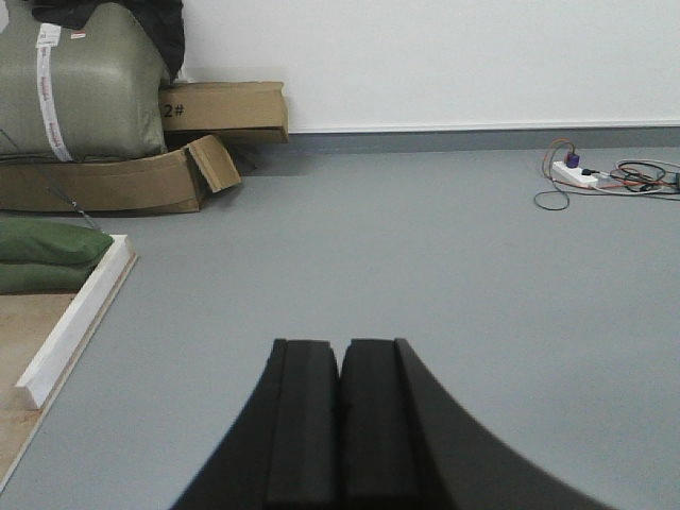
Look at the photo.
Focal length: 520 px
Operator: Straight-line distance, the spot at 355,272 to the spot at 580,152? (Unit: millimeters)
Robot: approx 1399 mm
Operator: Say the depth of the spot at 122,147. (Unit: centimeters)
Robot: Estimated at 184.6 cm.
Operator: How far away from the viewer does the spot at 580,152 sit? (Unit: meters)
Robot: Close to 2.449 m.
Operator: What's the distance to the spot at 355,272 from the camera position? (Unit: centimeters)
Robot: The spot at 355,272 sits about 169.0 cm away.
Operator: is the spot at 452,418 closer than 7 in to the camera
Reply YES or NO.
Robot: YES.
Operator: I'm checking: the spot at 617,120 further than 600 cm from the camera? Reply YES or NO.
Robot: NO.
